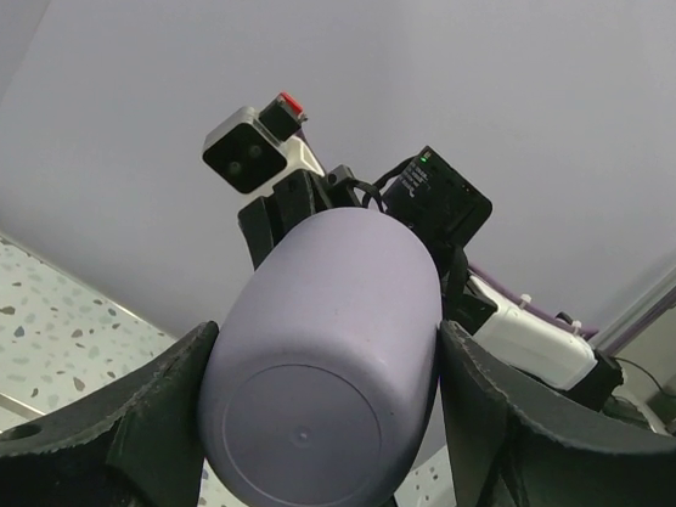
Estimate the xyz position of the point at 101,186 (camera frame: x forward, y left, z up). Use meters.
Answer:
(0.770, 0.378, 0.107)

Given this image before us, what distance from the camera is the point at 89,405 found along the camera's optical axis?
0.285 ft

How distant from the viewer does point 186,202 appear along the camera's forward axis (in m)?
0.775

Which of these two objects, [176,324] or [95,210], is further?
[176,324]

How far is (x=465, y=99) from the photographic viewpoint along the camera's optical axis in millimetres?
686

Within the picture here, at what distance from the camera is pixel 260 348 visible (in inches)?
4.06

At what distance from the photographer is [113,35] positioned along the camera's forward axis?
684 millimetres

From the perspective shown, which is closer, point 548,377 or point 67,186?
point 548,377

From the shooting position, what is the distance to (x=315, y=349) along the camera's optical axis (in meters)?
0.101

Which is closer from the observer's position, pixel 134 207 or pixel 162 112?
pixel 162 112

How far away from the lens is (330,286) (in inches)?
4.69

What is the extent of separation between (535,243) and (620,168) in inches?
6.80

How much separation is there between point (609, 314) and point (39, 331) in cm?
90.4

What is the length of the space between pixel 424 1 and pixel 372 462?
2.208 feet

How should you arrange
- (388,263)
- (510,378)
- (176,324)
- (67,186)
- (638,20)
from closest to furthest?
1. (510,378)
2. (388,263)
3. (638,20)
4. (67,186)
5. (176,324)

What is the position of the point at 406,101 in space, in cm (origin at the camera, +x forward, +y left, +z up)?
(69.2, -10.1, 22.4)

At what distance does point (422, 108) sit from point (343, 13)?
0.172 m

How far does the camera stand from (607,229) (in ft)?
2.483

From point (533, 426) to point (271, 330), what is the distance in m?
0.057

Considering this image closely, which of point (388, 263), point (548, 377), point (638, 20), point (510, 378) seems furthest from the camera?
point (638, 20)

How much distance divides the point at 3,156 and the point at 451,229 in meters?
0.751

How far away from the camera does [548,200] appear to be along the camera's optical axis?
74.0 cm

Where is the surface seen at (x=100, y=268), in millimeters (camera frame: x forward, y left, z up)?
(822, 405, -25)
